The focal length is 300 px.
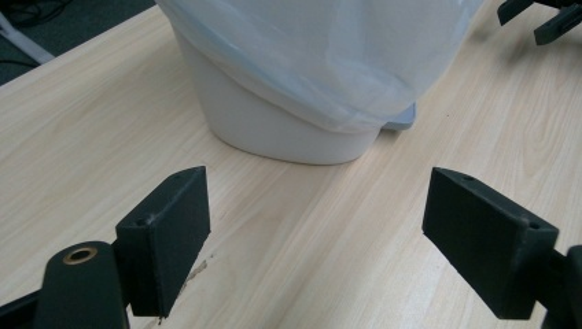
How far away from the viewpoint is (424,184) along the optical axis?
0.928 feet

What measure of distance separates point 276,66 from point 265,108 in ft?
0.198

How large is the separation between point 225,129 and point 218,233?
0.096m

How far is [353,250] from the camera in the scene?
0.247m

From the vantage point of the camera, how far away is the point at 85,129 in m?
0.311

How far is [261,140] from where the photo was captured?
271 mm

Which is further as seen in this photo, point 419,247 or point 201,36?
point 419,247

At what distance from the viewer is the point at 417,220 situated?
0.261 meters

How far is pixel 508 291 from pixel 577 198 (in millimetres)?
298

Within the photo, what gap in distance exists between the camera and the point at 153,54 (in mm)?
382

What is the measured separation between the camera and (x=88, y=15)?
5.260ft

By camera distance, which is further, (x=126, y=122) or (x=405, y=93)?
(x=126, y=122)

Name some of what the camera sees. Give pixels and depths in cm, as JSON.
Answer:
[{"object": "translucent bag liner", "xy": [323, 55], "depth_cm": 16.3}]

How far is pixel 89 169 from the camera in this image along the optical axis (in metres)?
0.283

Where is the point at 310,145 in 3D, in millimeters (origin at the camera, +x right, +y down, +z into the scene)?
(18, -17, 266)

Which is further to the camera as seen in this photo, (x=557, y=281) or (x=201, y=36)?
(x=201, y=36)

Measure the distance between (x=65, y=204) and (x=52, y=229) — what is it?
0.023m

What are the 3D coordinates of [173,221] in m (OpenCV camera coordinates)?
(-0.030, 0.015, 0.076)
